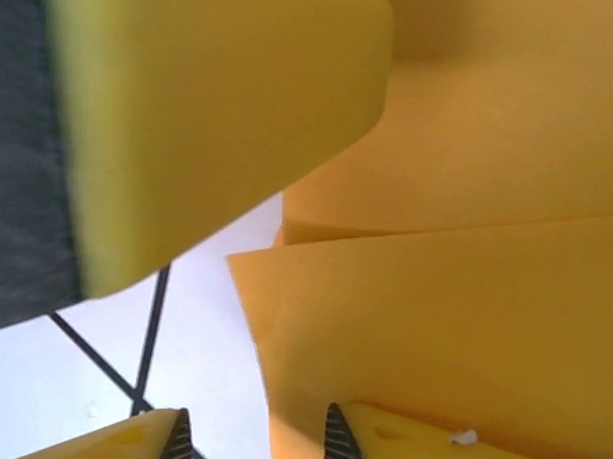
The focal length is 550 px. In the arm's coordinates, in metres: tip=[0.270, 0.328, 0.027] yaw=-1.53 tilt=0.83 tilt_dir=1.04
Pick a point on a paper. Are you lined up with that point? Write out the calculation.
Paper: pixel (500, 295)
Where the gripper would land if it went straight down: (303, 413)
Gap right in the picture ≈ 0.035 m
Gap up in the picture ≈ 0.026 m
Picture right, in the arm's axes = (cos(yaw), sin(yaw)) = (cos(-1.53), sin(-1.53)) = (0.041, -0.999)
Picture up, in the arm's axes = (-sin(yaw), cos(yaw)) = (0.999, 0.041)
Move = gap right × picture right + gap up × picture up = 0.035 × (0.041, -0.999) + 0.026 × (0.999, 0.041) = (0.027, -0.034) m
Goal = tip + move = (0.270, 0.328) + (0.027, -0.034) = (0.297, 0.294) m
Length of the move = √(0.027² + (-0.034)²) = 0.043 m
Lined up (within 0.02 m)? 0.043 ≥ 0.02, so no
